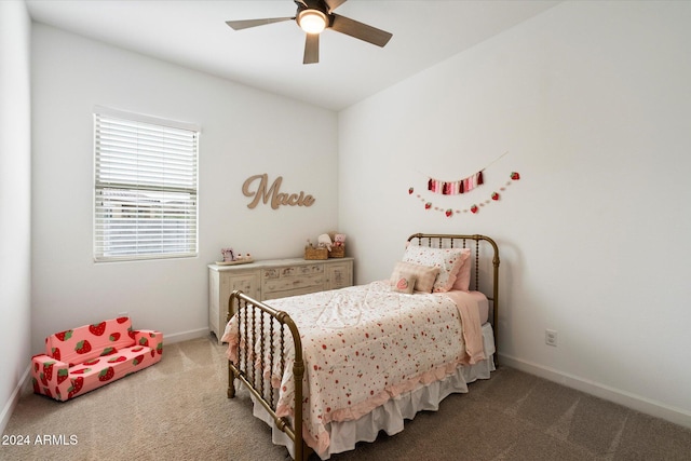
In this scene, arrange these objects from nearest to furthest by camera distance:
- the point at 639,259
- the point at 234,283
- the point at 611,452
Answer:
the point at 611,452 < the point at 639,259 < the point at 234,283

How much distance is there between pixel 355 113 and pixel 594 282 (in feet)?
11.2

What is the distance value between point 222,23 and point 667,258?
12.3 ft

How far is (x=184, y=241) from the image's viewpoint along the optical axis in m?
3.47

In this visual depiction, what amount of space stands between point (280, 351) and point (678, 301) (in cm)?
253

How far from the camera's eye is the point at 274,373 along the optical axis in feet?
5.82

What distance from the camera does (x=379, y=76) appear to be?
143 inches

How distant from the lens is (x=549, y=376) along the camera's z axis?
2566 millimetres

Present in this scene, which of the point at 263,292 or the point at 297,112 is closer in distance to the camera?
the point at 263,292

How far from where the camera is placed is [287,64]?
3.33m

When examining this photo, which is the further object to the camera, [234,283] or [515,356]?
[234,283]

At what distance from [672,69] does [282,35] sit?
289 cm

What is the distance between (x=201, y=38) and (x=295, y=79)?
109 cm

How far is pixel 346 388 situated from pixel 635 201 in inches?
90.8

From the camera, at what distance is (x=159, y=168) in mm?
3305

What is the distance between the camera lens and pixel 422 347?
6.97 ft

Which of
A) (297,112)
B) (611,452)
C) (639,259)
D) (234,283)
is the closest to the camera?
(611,452)

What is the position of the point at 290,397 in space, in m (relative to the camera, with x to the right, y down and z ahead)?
(-0.28, 0.85, 1.58)

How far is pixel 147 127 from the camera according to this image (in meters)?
3.22

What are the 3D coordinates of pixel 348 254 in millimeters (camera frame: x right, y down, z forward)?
(40, 348, 4578)

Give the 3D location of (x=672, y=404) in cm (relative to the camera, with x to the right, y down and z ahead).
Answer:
(213, 113, 204)

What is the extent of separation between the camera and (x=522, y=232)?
2.73 metres
